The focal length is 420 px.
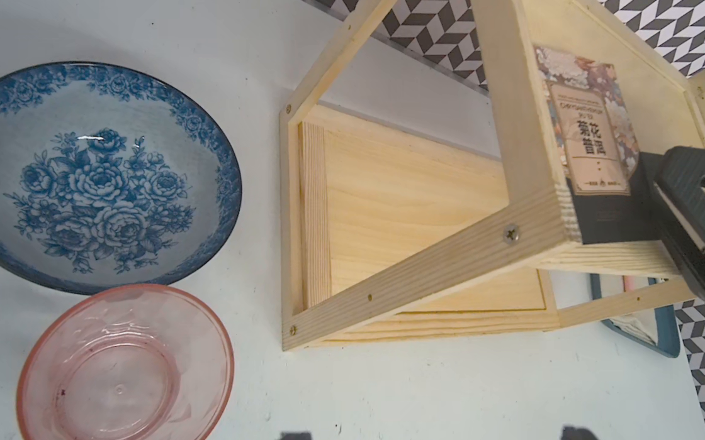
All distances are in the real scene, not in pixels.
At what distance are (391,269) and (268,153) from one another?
183 millimetres

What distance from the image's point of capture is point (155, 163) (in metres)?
0.287

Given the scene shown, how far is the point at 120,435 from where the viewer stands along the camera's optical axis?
253 millimetres

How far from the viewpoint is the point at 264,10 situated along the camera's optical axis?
0.393 meters

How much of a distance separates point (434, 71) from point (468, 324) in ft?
0.951

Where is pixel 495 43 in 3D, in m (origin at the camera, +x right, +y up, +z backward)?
(0.059, 0.067, -0.162)

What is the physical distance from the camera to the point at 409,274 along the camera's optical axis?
195 millimetres

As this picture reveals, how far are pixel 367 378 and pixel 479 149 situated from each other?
292mm

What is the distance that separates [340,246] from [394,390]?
11.6 centimetres

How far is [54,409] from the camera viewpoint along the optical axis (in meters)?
0.226

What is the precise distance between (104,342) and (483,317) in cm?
29.0

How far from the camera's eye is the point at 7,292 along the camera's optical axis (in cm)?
25.0

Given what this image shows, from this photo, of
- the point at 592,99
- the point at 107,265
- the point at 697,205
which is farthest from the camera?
the point at 107,265

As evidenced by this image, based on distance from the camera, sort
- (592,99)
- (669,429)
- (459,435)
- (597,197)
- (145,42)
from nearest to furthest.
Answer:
(597,197) < (592,99) < (145,42) < (459,435) < (669,429)

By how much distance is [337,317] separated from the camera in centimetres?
24.9

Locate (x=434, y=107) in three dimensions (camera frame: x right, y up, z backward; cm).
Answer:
(10.0, 12.2, -48.1)

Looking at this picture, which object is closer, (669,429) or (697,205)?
(697,205)

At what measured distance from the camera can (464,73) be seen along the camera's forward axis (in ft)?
1.753

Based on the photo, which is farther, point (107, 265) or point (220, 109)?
point (220, 109)

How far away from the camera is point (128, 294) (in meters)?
0.215

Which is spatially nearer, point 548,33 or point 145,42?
point 548,33

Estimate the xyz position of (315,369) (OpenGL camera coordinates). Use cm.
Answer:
(-2.4, -10.2, -31.8)

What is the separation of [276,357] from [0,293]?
150 millimetres
